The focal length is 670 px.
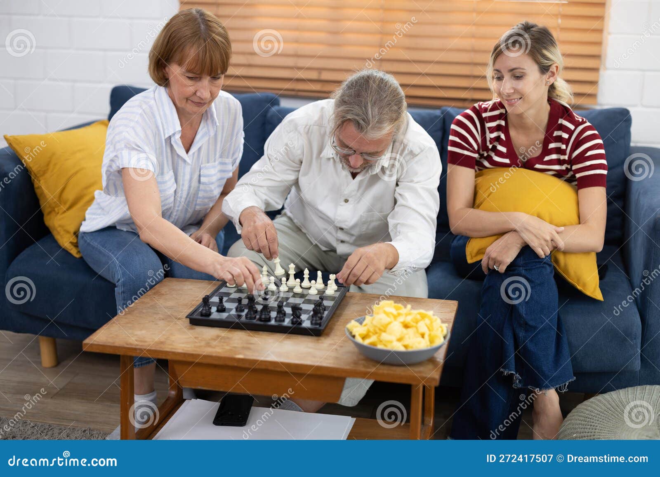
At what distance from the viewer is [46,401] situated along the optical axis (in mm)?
2141

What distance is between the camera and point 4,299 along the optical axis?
87.9 inches

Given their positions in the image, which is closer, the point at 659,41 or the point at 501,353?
the point at 501,353

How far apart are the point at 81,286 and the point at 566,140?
5.17 feet

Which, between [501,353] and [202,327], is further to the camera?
[501,353]

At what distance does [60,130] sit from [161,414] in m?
1.48

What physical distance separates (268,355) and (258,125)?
1434 millimetres

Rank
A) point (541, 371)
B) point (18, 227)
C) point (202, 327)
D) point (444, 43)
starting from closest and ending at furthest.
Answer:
1. point (202, 327)
2. point (541, 371)
3. point (18, 227)
4. point (444, 43)

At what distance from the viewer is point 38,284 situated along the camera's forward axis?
7.15ft

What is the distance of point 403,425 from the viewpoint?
5.78 ft

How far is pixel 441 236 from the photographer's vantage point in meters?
2.49

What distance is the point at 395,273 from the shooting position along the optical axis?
1776 mm

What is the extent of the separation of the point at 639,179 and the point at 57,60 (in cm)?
251

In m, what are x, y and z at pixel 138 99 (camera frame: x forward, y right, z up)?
(1.92, -0.55, 0.40)

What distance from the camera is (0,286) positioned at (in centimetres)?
223

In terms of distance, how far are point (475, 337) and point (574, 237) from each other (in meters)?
0.40

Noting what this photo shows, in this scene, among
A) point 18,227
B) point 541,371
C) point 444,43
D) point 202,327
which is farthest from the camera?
point 444,43

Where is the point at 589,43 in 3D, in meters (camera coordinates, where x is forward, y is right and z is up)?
(2.62, 1.02, 0.77)

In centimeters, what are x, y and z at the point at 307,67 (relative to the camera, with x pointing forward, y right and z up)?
(283, -10, 73)

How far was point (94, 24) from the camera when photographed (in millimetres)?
2975

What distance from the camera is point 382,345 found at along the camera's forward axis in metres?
1.30

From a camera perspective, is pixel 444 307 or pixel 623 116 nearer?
pixel 444 307

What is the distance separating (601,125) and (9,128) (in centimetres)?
263
